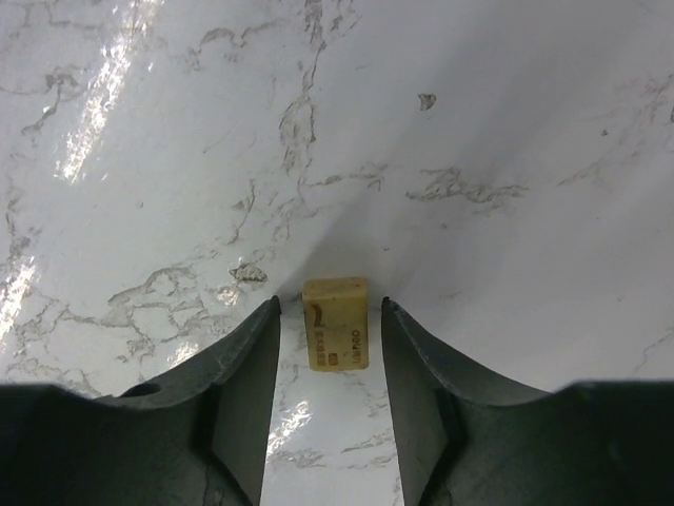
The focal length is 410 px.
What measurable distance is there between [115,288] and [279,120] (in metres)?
0.085

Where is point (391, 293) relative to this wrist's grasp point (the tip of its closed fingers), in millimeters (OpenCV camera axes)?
(23, -6, 3)

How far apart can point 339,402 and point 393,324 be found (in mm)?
67

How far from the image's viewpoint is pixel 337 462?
0.190 meters

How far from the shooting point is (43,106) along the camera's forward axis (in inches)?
4.74

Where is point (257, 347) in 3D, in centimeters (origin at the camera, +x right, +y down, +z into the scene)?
(-1.9, 2.3, 10.0)

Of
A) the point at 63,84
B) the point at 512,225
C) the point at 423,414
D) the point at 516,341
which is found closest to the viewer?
the point at 423,414

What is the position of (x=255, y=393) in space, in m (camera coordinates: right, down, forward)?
(-0.018, 0.032, 0.094)

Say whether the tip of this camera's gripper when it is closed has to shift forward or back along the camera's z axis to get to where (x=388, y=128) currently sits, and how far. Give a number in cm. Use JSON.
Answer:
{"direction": "back", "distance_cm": 2.2}

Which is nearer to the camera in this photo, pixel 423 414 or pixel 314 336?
pixel 423 414

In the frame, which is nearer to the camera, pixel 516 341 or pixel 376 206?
pixel 376 206

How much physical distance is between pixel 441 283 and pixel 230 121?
0.299 feet

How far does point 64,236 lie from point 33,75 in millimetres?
50

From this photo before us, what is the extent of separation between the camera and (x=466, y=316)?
15.8cm

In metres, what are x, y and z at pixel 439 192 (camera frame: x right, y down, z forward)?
(0.035, -0.020, 0.136)

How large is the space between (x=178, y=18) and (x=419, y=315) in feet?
0.408

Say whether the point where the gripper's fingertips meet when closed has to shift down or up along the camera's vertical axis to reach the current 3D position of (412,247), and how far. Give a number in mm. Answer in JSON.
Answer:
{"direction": "up", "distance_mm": 23}

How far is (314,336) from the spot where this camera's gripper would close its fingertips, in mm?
11

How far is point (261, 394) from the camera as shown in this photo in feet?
0.333

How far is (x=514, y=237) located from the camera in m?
0.144

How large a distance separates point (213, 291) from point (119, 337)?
0.043 m

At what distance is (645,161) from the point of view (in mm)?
134

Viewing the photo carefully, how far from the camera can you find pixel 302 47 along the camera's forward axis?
116 millimetres

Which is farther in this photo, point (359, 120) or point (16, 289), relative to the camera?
point (16, 289)

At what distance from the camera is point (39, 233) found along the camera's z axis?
13.7 cm

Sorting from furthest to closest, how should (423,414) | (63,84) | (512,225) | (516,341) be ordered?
1. (516,341)
2. (512,225)
3. (63,84)
4. (423,414)

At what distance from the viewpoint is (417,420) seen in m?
0.083
